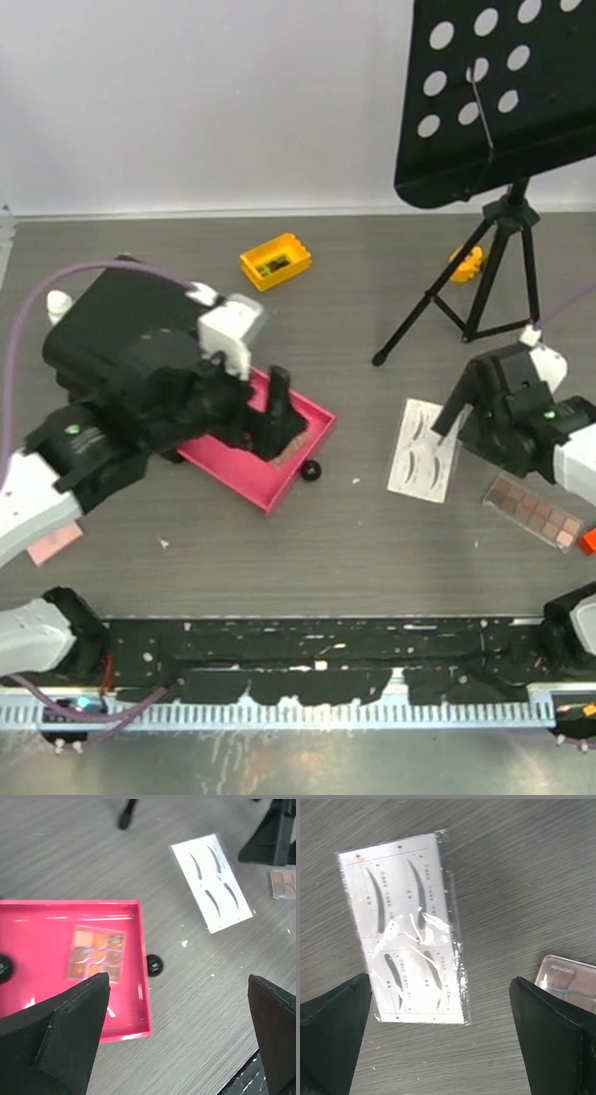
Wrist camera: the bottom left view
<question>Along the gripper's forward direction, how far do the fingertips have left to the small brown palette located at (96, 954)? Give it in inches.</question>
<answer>5 in.</answer>
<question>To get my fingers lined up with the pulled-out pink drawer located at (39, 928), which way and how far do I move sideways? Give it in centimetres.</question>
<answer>18 cm to the left, roughly.</answer>
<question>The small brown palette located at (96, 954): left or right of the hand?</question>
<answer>Left for the small brown palette located at (96, 954).</answer>
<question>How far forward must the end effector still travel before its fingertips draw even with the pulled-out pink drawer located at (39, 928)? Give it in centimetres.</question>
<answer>Still 15 cm.</answer>
